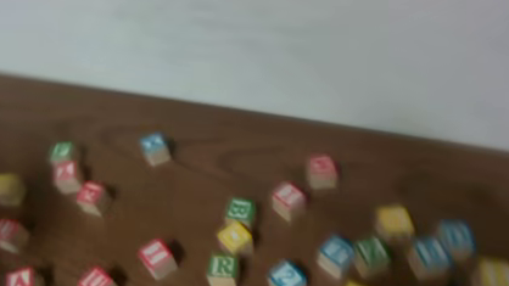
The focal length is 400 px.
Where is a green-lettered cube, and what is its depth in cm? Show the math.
Position in the image: (223, 264)
Edges: (207, 272), (238, 272)
Size in pixels = 238 - 207 = 31 px
True size ≈ 3.3 cm
Depth = focal length · true size / size in pixels = 400 · 3.3 / 31 = 42.6 cm
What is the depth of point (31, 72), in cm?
74.1
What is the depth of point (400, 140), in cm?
55.8
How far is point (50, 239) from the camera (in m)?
0.515
